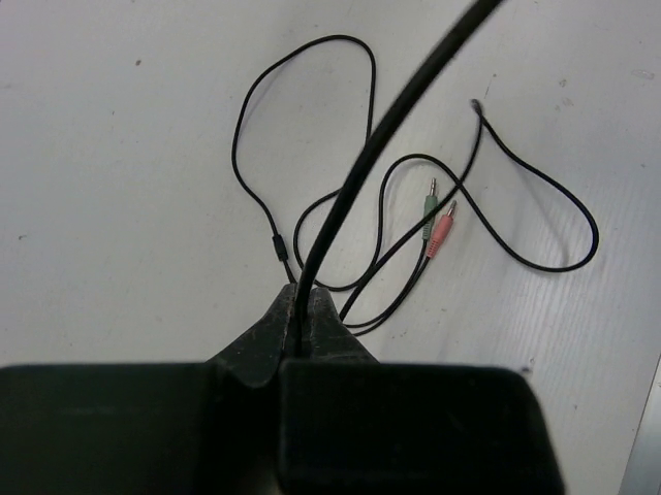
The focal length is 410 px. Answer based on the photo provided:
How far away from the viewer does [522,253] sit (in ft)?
0.937

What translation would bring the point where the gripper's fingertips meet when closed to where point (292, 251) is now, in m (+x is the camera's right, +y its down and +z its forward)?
(-0.019, -0.017, 0.178)

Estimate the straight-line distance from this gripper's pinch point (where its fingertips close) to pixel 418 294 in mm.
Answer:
168

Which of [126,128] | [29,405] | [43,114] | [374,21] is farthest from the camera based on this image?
[43,114]

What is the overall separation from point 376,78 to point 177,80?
0.622ft

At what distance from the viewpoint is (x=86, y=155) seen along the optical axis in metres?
0.394

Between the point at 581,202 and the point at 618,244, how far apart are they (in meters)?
0.036

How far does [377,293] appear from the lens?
306 millimetres

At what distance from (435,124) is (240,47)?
194 millimetres

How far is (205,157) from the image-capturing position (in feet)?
1.184

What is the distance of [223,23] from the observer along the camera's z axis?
0.380 m

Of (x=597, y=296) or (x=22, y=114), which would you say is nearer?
(x=597, y=296)

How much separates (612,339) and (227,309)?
10.93 inches

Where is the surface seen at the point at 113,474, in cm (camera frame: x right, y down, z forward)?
(-1.6, 1.7, 3.1)

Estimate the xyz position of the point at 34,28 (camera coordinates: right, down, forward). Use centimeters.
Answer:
(-31.5, -24.4, 43.8)

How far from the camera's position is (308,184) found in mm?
333

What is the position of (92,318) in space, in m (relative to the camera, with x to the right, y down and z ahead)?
(-0.207, 0.060, 0.362)

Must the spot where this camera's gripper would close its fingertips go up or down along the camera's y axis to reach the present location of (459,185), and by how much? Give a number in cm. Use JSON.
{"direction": "up", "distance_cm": 6.6}

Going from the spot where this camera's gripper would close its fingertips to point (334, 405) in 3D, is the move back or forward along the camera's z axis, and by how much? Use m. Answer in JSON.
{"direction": "back", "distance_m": 0.117}

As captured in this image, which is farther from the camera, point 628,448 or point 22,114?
point 22,114

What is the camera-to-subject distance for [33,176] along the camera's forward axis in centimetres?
40.5

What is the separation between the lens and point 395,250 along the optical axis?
30.7 centimetres

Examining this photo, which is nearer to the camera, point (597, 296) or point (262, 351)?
point (262, 351)

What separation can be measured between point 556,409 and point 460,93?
239mm

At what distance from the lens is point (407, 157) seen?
12.41 inches

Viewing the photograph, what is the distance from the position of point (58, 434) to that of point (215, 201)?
1.091 feet

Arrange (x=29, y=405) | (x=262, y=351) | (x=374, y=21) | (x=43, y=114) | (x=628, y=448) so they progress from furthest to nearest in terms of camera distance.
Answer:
(x=43, y=114), (x=374, y=21), (x=628, y=448), (x=262, y=351), (x=29, y=405)
